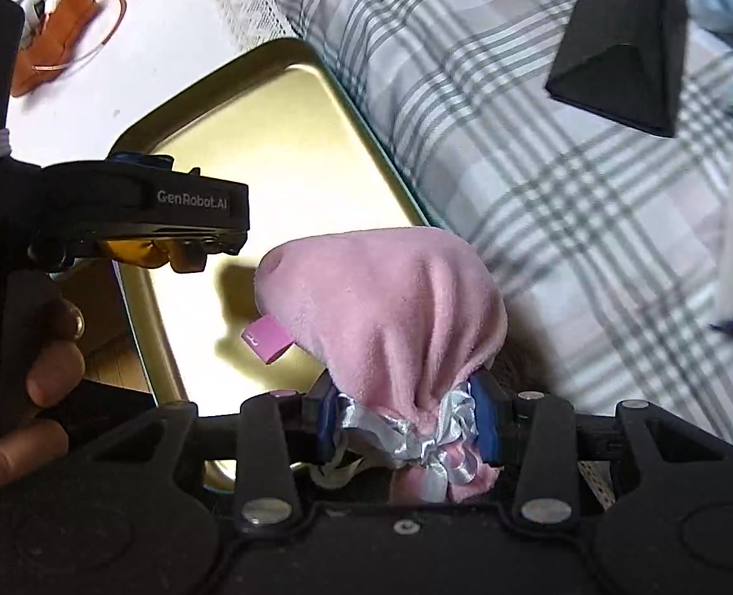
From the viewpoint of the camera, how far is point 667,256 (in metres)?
0.19

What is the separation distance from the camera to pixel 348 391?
118 mm

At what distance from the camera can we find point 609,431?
8.2cm

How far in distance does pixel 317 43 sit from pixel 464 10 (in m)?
0.14

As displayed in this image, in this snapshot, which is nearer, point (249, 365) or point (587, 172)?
point (587, 172)

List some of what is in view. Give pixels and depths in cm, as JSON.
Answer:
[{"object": "plaid bedspread", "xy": [525, 28], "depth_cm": 24.3}, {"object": "pink plush pouch", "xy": [390, 303], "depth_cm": 12.4}]

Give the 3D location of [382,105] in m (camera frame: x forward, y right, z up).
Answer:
(0.294, 0.009, 0.125)

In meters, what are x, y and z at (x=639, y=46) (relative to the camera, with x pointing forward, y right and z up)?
(0.168, 0.122, 0.113)

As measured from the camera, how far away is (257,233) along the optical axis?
12.93 inches

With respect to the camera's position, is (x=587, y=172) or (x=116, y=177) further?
(x=587, y=172)

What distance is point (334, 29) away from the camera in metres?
0.32

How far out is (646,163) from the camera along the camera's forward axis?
8.10 inches

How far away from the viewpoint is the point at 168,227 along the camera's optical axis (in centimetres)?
14.7

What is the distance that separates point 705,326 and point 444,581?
0.21 metres

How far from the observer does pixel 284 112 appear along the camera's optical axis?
13.70 inches

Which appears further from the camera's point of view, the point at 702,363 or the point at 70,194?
the point at 702,363

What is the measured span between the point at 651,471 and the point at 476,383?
59 millimetres

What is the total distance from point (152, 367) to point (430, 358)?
233 millimetres
